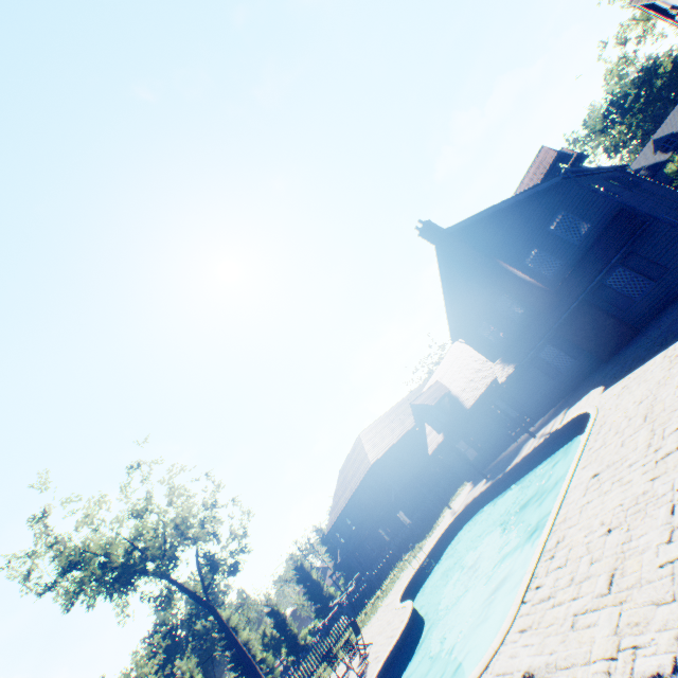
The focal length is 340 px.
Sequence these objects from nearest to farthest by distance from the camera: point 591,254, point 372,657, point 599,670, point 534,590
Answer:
1. point 599,670
2. point 534,590
3. point 372,657
4. point 591,254

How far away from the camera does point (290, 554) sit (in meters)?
50.0

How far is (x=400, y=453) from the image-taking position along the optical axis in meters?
35.9

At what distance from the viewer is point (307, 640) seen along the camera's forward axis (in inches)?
1713

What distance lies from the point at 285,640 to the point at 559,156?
57.9 m

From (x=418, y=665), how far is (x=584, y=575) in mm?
9350

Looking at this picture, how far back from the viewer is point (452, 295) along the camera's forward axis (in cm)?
2175

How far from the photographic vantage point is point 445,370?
28.9 m

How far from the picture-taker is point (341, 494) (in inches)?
1714

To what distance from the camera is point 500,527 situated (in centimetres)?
1917

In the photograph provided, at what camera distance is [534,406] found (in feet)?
67.6

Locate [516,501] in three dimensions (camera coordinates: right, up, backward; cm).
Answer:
(936, -857, -1788)

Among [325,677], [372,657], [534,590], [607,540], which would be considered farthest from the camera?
[325,677]

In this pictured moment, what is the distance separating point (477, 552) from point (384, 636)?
8367 mm

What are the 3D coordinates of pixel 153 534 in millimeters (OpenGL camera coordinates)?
(-16522, -17369, -30125)

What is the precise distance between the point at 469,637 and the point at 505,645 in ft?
34.9

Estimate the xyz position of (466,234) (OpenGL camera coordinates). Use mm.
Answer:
(7467, 6103, -19828)

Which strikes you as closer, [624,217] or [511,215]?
[624,217]

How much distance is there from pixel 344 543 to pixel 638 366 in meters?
42.0

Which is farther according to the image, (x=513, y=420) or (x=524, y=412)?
(x=524, y=412)

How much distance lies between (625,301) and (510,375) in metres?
6.49

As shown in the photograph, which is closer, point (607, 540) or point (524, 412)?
point (607, 540)

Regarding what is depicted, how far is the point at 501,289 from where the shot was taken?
770 inches
